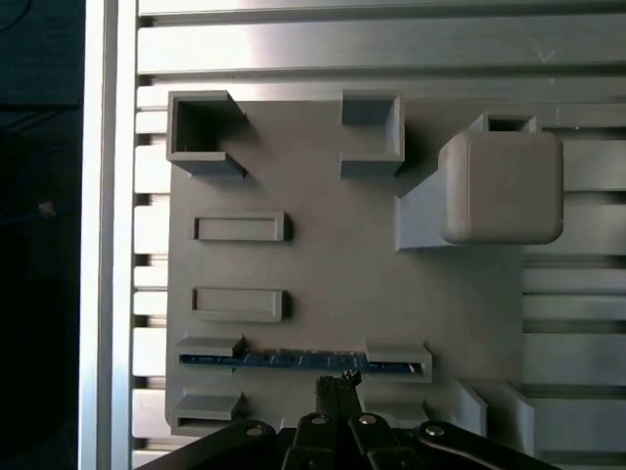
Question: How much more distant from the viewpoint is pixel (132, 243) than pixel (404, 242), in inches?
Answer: 1.4

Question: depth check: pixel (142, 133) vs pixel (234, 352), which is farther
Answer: pixel (142, 133)

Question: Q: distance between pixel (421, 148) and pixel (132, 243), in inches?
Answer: 7.6

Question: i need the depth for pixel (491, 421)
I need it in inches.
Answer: 8.7

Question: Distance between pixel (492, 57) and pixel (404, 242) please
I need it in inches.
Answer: 5.2

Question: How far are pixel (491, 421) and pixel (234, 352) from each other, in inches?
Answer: 6.0

